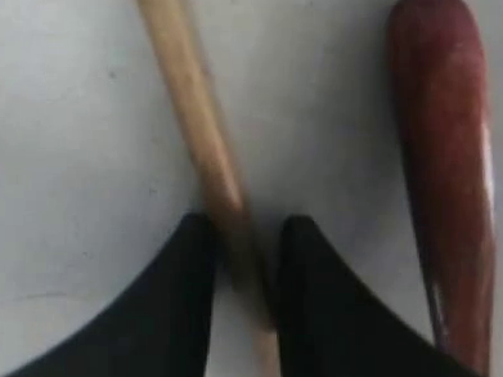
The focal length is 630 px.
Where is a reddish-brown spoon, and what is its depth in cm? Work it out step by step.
Pixel: (448, 142)
Edges: (408, 191), (492, 178)
Apparent size = √((492 − 408)² + (191 − 178)²) = 85 px
Physical size ≈ 1.5 cm
Depth = focal length × physical size ÷ apparent size = 630 × 1.5 ÷ 85 = 11.1 cm
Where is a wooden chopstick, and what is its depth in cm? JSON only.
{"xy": [169, 39], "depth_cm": 11.2}
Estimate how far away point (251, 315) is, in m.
0.127
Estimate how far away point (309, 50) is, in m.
0.112
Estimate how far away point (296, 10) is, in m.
0.110
